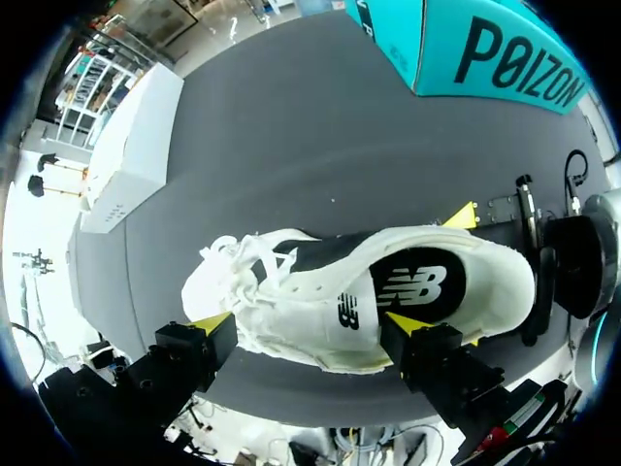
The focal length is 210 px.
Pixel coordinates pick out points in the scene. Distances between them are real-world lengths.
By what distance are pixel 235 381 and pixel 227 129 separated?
0.356 meters

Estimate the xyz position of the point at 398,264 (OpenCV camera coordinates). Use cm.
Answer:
(6.5, 2.0, 14.2)

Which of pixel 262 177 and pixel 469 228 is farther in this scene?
pixel 262 177

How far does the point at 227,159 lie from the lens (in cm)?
23.8

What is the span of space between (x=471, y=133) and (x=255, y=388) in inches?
16.40

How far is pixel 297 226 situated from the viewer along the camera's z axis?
0.679ft

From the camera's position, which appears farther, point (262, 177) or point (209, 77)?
point (209, 77)

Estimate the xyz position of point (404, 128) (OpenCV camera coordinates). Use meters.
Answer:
(0.099, -0.117, 0.180)

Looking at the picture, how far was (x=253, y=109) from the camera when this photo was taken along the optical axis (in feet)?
0.764

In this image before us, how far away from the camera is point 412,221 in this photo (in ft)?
0.579

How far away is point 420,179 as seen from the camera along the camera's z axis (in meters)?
0.175

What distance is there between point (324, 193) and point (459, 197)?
5.51 inches

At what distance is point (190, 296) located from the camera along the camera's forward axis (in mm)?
174

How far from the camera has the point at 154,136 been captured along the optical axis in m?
0.247

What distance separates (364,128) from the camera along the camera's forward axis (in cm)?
19.2

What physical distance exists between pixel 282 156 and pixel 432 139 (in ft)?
0.547

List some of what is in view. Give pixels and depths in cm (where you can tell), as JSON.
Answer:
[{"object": "teal shoebox", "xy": [484, 54]}, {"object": "black insole", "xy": [417, 286], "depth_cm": 13.8}, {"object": "shoe", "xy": [310, 302]}]

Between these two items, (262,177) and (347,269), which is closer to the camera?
(347,269)
